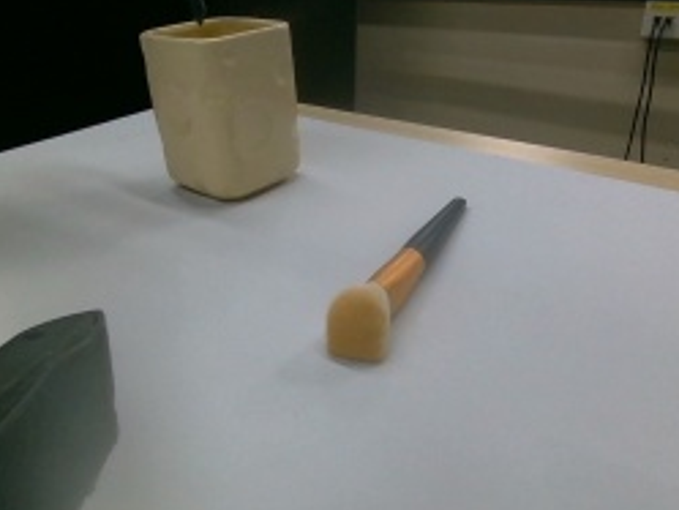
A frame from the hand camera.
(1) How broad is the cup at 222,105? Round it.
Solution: That'd be about 4 inches.
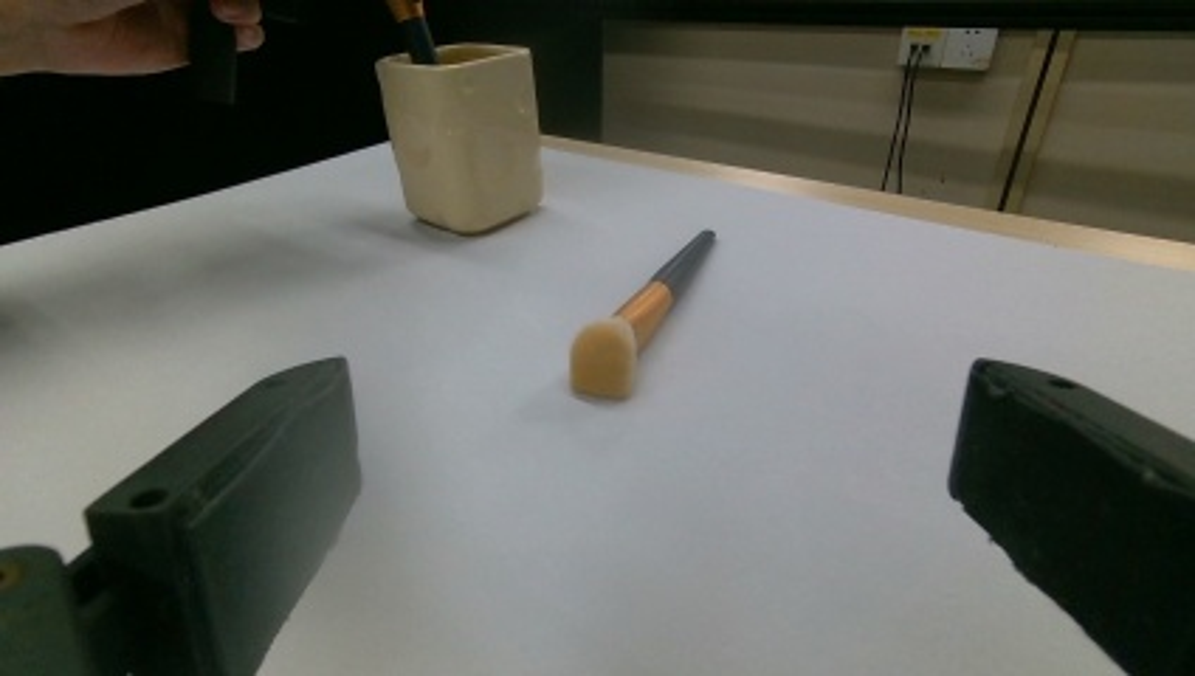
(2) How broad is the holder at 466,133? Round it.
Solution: That'd be about 4 inches.
